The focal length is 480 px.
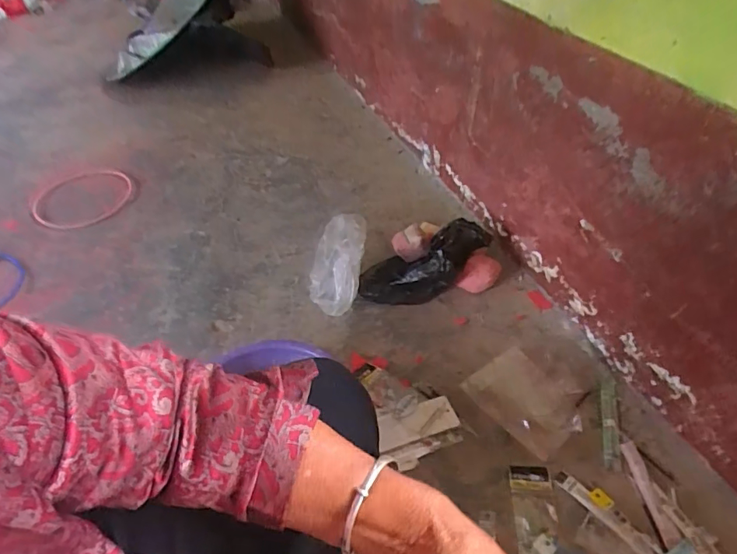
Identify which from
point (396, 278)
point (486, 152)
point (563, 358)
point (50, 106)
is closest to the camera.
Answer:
point (563, 358)

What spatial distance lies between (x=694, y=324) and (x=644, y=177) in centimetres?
24.7

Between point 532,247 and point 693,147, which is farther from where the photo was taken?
point 532,247

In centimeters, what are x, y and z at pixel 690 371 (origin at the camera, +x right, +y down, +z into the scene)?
(52.4, 15.4, 78.0)

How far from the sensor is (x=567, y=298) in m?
1.011

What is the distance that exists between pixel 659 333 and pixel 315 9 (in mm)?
1265

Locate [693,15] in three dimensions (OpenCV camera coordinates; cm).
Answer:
(48.6, -39.1, 71.7)

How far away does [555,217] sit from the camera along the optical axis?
988 mm

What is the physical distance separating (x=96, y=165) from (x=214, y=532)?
130.5cm

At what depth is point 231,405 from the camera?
315mm

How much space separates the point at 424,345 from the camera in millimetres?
977

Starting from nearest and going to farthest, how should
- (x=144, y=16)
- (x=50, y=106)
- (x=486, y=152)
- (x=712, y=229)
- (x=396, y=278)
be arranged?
1. (x=712, y=229)
2. (x=396, y=278)
3. (x=486, y=152)
4. (x=50, y=106)
5. (x=144, y=16)

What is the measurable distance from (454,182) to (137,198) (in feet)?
2.795

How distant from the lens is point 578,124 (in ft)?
2.901

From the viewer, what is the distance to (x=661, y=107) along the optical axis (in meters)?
0.717

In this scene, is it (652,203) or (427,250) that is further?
(427,250)

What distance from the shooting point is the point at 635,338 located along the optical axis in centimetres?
86.3

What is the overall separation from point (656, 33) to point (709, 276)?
1.291 ft

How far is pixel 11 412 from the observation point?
0.673ft

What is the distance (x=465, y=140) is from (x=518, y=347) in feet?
1.877

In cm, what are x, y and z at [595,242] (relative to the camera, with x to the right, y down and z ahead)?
(42.0, -6.4, 88.9)

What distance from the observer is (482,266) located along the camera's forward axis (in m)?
1.056
